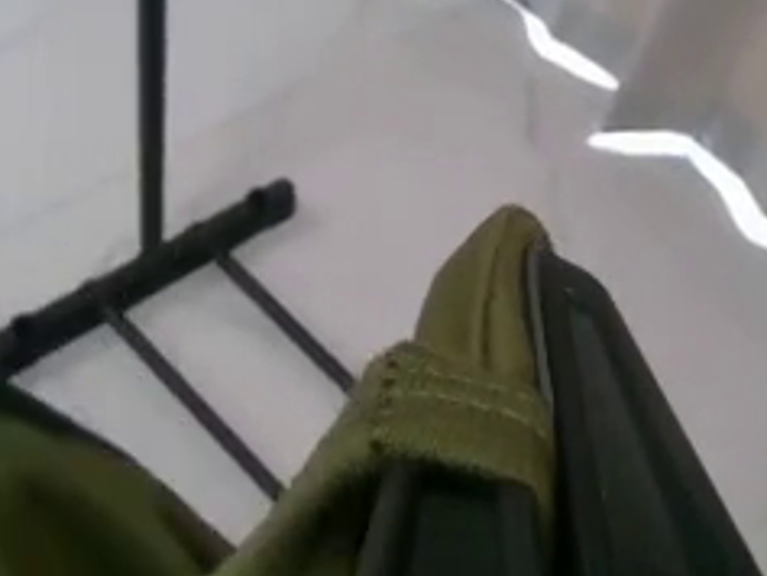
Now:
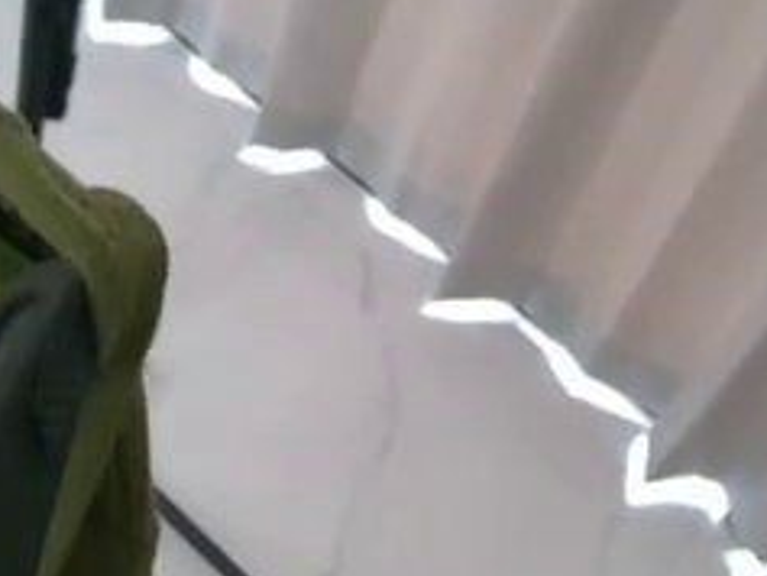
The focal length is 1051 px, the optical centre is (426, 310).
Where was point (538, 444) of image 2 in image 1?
[715, 291]
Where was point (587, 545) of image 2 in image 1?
[766, 401]
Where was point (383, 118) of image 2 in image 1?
out of view
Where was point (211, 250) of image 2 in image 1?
[367, 77]
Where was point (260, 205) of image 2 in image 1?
[416, 28]
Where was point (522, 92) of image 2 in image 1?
out of view
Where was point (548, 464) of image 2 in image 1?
[725, 313]
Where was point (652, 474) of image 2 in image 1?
out of view
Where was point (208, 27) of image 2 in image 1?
out of view
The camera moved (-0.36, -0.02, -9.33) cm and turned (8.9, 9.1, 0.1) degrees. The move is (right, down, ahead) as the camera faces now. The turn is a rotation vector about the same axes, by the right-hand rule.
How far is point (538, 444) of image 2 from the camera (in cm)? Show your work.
Match in image 1: (715, 291)
Lens distortion: small
Without the rotation = (715, 291) rotated by (-8.9, -9.1, -0.1) degrees = (543, 453)
Disparity in y = 453 - 444 = 9 px, too small to triangulate
Depth by eye ~ 148.2 cm
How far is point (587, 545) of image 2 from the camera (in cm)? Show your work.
Match in image 1: (766, 401)
Lens distortion: small
Without the rotation = (766, 401) rotated by (-8.9, -9.1, -0.1) degrees = (595, 562)
Disparity in y = 562 - 545 = 17 px
Pixels from centre = 562 - 310 = 252 px
Depth = (focal length * move down - pixels from centre * move ahead) / disparity = (1051 * (-0.02) - 252 * (-9.33)) / 17 = (-21.02 - (-2351.16)) / 17 = 2330.14 / 17 = 137.1 cm
